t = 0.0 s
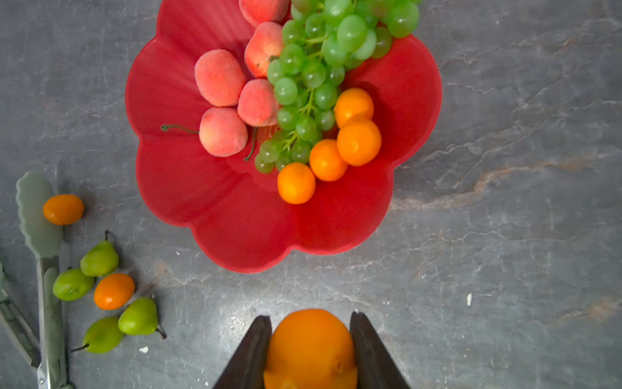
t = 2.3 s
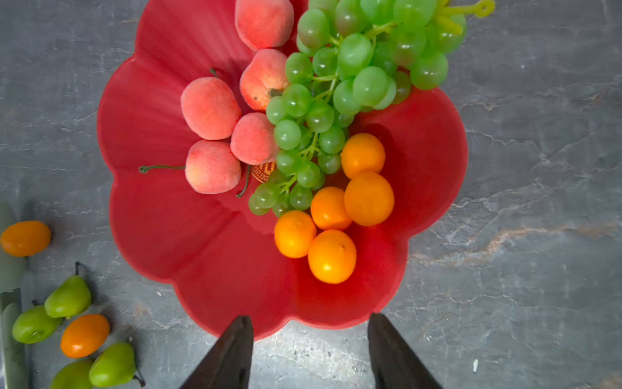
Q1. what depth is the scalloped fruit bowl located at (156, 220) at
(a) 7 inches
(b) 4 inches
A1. a

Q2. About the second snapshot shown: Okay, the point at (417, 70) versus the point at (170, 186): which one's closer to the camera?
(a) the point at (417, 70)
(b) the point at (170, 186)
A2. a

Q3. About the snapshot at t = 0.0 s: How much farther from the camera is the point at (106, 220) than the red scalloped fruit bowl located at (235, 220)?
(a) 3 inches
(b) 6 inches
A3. a

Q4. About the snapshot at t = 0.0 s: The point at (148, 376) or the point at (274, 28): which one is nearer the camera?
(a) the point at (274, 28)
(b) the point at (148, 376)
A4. a

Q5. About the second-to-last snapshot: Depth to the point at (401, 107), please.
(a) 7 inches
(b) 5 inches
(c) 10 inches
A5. a

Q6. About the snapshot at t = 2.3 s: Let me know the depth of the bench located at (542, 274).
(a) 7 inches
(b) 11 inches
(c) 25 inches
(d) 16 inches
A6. a

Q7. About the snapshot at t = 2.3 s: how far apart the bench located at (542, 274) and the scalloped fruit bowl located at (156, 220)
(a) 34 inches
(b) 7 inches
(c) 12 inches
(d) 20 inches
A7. c

